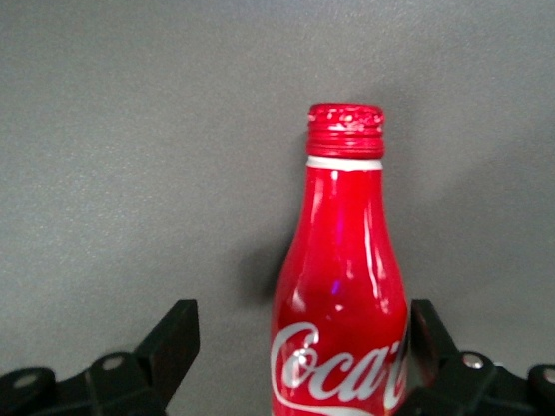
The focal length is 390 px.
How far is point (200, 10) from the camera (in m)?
0.156
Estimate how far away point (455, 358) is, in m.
0.099
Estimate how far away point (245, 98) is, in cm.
15.9
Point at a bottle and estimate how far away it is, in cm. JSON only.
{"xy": [340, 308], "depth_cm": 12.4}
